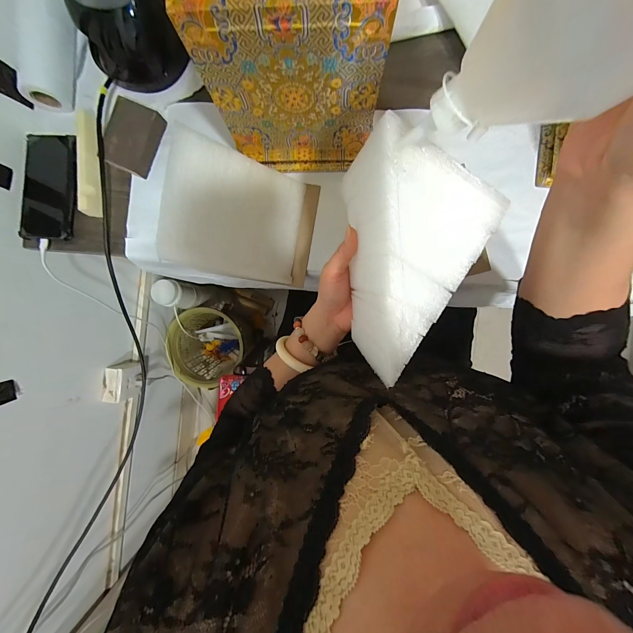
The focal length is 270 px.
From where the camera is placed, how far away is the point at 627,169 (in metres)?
0.135

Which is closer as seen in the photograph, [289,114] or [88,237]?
[289,114]

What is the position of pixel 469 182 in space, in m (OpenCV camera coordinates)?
(0.107, -0.094, 0.192)

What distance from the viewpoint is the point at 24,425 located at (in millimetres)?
508

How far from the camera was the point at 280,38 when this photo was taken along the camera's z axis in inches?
9.33

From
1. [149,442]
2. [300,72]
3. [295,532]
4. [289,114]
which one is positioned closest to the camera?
[295,532]

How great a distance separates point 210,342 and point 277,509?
0.993 m

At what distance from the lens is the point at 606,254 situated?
18.4cm

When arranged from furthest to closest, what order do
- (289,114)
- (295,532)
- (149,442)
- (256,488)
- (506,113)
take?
(149,442) → (289,114) → (256,488) → (295,532) → (506,113)

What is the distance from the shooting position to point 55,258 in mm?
533

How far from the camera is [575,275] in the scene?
0.683 ft

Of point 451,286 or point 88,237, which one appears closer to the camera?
point 451,286

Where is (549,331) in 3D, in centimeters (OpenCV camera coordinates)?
(22.5, 1.4, 26.5)

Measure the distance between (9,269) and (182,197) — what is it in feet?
1.199

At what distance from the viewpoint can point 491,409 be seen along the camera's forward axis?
0.840 ft

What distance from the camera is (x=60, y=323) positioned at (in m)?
0.556

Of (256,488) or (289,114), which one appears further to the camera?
(289,114)

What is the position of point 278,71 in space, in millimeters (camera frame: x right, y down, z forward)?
(-37, -238, 267)

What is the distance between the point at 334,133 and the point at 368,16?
14.0 centimetres

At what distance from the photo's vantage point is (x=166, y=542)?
18.6 cm

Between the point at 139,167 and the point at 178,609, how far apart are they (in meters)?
0.529

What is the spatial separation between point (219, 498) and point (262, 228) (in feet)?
1.074

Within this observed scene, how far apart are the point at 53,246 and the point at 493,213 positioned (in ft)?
2.050
